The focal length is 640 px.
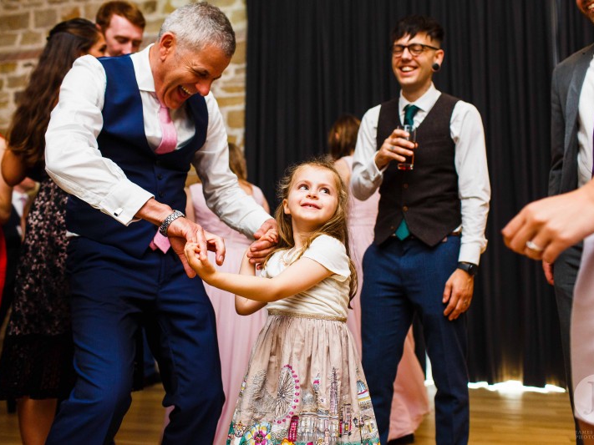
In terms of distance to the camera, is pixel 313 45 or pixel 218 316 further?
pixel 313 45

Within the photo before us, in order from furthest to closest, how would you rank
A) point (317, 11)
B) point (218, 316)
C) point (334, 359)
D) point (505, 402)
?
point (317, 11)
point (505, 402)
point (218, 316)
point (334, 359)

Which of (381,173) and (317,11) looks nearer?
(381,173)

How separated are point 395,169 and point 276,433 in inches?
47.0

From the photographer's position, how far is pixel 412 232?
2436mm

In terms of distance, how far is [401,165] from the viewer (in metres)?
2.37

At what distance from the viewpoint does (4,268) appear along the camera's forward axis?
265 centimetres

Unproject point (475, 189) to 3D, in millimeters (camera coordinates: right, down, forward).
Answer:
(686, -128, 2438)

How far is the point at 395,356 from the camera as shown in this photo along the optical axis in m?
2.49

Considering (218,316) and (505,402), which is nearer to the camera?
(218,316)

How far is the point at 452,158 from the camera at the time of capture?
8.23ft

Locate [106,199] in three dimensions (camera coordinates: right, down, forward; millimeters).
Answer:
(-507, -60, 1699)

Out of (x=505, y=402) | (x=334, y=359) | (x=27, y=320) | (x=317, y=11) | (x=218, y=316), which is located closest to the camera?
(x=334, y=359)

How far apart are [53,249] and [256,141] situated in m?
3.14

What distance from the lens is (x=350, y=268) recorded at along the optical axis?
6.95ft

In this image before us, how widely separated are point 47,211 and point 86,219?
521 millimetres

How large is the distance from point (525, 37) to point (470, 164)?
2796 mm

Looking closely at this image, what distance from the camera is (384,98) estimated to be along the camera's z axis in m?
5.05

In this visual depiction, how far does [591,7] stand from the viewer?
2132 mm

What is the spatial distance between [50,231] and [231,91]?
3.37 m

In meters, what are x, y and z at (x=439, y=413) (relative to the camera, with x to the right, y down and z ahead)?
(0.54, 0.72, 2.41)

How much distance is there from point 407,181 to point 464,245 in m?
0.33

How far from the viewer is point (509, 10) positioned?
15.7 feet
